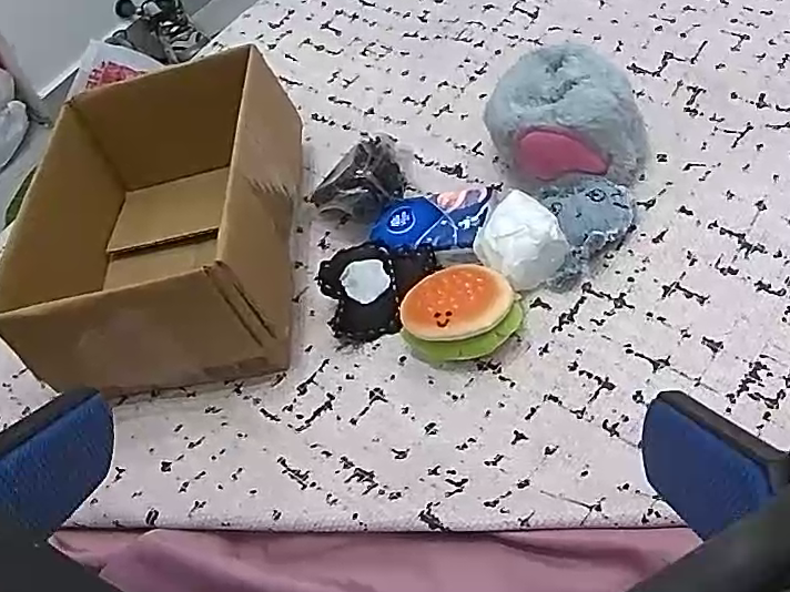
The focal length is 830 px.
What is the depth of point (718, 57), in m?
0.513
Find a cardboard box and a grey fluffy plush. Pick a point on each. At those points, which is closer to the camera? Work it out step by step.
Cardboard box: at (199, 172), depth: about 60.2 cm
Grey fluffy plush: at (569, 87), depth: about 46.2 cm
Compare the depths: 46.2 < 60.2
Closer to the camera: grey fluffy plush
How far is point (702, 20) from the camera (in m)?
0.552
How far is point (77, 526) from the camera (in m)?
0.416
